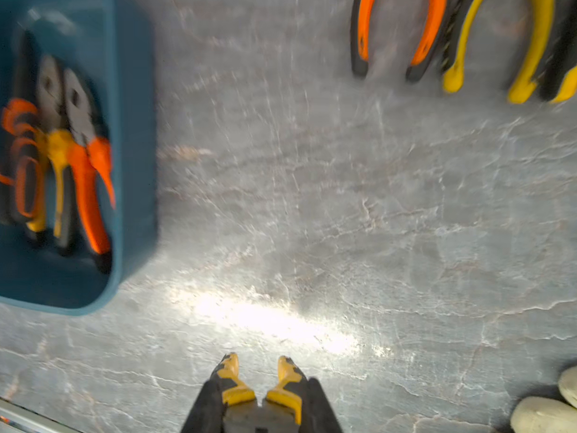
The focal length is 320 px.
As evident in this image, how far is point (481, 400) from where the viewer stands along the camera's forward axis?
0.829 ft

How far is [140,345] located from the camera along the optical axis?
292mm

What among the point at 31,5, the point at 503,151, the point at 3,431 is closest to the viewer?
the point at 503,151

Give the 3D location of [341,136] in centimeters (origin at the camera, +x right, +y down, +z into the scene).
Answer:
(3.7, -5.5, 24.1)

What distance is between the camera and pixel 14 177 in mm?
247

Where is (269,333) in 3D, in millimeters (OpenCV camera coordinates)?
(-17, 93, 270)

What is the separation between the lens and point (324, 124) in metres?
0.242

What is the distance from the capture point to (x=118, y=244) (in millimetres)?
212

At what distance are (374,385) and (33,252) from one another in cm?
32.8

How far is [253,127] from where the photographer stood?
0.817ft

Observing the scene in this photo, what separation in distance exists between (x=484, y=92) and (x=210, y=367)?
11.51 inches

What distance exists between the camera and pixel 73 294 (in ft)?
0.815

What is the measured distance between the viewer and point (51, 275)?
272 millimetres

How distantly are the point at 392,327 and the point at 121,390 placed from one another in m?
0.268

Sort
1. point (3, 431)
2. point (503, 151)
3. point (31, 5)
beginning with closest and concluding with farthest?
point (503, 151), point (31, 5), point (3, 431)

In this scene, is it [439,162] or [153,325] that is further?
[153,325]

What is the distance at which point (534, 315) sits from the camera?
239mm

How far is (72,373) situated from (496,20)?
46.1 cm

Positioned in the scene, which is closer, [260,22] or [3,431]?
[260,22]

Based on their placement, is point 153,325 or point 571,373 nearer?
point 571,373

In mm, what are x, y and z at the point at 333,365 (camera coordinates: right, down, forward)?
(36, 115, 265)

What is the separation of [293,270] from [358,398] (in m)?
0.112

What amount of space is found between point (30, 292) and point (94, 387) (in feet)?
0.414
